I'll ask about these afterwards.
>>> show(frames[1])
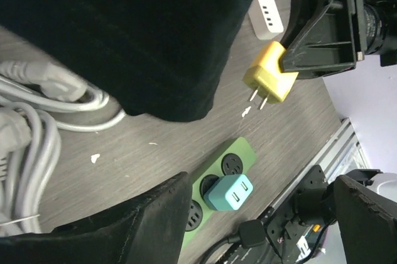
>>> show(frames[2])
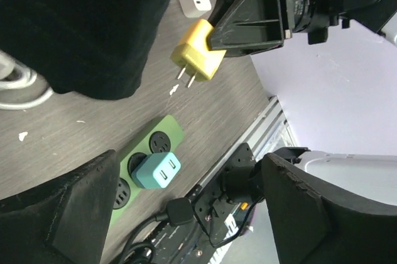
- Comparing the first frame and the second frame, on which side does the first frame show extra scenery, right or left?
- Left.
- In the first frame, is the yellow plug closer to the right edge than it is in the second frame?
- Yes.
